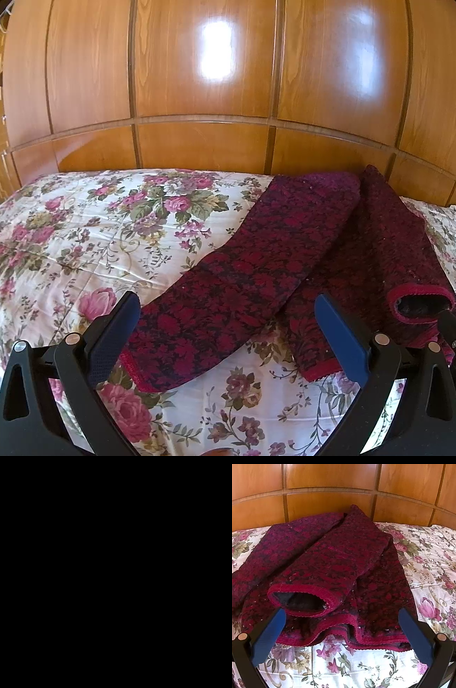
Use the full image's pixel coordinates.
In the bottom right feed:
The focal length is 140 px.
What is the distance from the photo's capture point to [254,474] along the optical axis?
0.353 metres

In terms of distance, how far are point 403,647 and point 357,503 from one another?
22.51 inches

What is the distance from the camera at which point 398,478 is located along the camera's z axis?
0.467m

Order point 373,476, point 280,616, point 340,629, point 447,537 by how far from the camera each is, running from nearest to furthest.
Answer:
1. point 280,616
2. point 340,629
3. point 373,476
4. point 447,537

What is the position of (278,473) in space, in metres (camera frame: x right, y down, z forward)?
(-0.264, -0.410, 0.383)

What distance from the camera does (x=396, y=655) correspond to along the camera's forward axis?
0.616 feet

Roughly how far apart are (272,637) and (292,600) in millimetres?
101

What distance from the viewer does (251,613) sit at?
0.185 metres

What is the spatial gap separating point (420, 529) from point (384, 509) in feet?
0.702

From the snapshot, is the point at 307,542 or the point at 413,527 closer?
the point at 307,542

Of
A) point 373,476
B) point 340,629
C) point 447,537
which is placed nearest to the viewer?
point 340,629

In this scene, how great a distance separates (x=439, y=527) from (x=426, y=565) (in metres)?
0.442

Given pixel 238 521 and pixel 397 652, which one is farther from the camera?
pixel 238 521

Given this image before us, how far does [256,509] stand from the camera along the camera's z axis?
46.8 cm

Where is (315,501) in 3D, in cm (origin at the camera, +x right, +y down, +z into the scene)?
(-11.9, -31.8, 50.7)

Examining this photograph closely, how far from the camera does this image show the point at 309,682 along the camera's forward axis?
0.492 feet

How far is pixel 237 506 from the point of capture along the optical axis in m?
0.424

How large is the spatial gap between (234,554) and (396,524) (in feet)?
2.261

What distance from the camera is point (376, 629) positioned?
18.5 centimetres

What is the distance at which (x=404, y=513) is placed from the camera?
0.606 m

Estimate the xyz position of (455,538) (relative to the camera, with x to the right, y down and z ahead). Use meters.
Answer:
(0.619, -0.201, 0.542)

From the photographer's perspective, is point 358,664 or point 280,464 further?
point 280,464

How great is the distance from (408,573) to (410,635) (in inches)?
11.54
